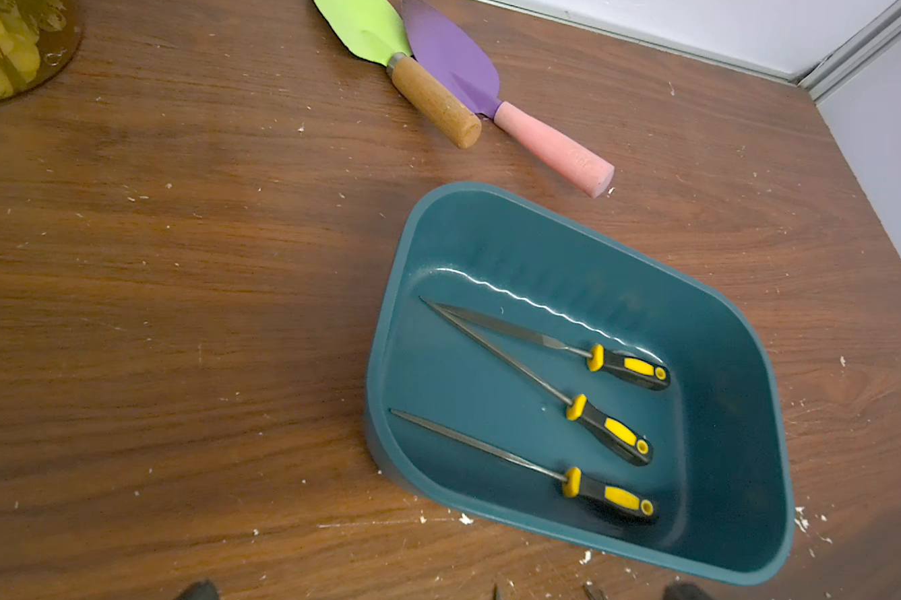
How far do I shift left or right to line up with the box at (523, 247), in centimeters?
right 5.8
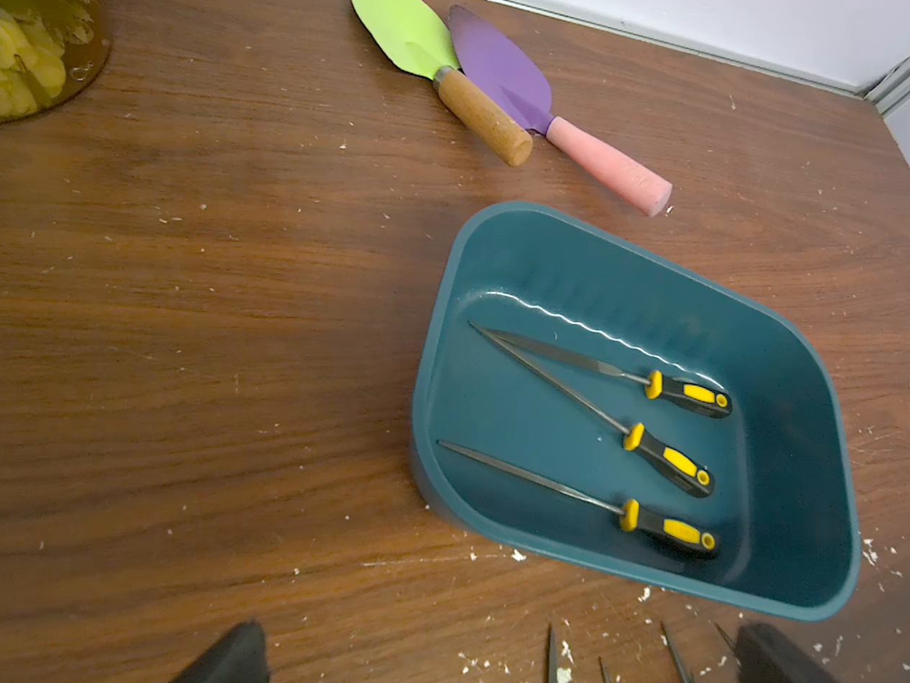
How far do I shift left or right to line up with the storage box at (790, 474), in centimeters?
right 18.1
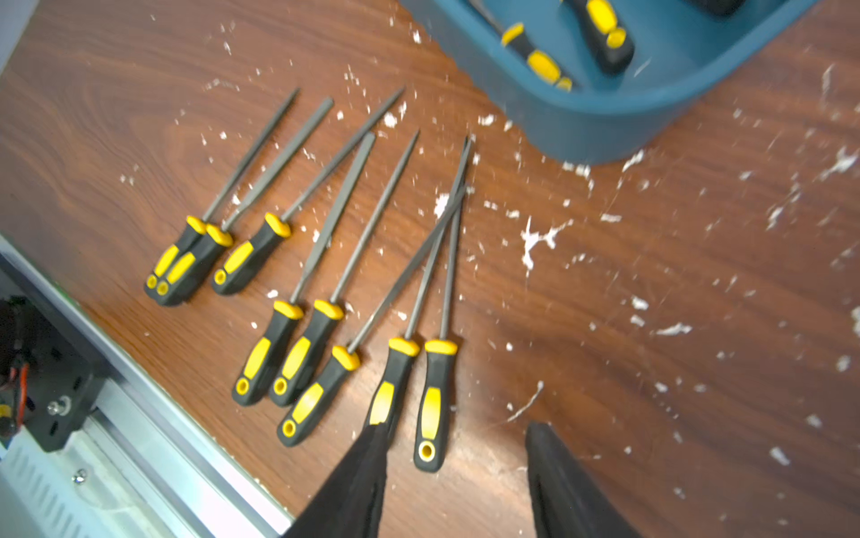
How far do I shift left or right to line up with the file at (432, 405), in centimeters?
left 0.8
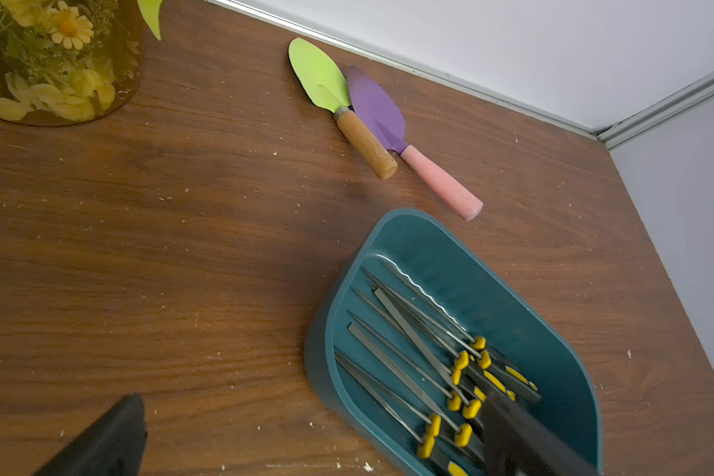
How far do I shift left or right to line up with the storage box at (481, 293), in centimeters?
right 15.7
